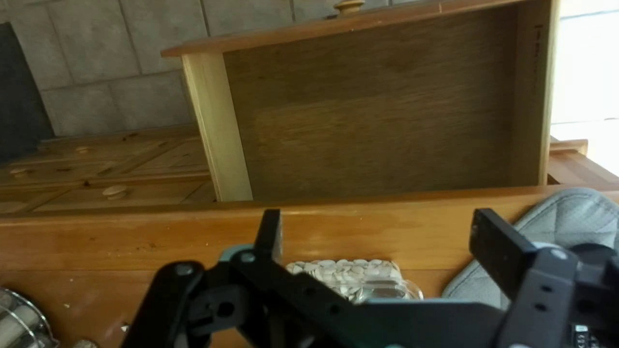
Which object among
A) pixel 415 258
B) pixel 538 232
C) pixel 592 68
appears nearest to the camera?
pixel 538 232

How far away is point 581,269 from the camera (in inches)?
4.42

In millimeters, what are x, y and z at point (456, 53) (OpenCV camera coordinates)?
(227, -190, 553)

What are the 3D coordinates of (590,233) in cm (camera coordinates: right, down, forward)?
(27.0, 5.6, 34.3)

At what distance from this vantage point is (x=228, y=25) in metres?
1.233

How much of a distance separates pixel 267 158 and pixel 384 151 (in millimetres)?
225

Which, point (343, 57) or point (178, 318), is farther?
point (343, 57)

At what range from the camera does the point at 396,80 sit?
586 millimetres

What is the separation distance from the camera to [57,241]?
512mm

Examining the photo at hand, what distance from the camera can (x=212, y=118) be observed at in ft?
1.929

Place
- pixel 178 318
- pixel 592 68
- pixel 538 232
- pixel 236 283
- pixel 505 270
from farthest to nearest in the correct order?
pixel 592 68, pixel 538 232, pixel 505 270, pixel 236 283, pixel 178 318

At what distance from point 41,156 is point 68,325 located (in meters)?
1.009

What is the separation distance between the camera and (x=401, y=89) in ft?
1.935

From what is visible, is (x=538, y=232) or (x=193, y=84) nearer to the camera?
(x=538, y=232)

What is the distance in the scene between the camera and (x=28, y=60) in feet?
4.755

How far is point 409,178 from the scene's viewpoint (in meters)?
0.635

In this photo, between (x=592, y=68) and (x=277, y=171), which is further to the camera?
(x=592, y=68)

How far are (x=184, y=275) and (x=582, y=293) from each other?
123 millimetres

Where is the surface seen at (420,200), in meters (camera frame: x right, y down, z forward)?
(0.120, 0.027, 0.385)

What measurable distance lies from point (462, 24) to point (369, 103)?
7.11 inches

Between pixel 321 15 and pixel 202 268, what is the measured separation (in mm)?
1160

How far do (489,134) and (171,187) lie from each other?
23.78 inches

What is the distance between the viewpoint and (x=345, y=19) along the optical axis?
0.469 meters
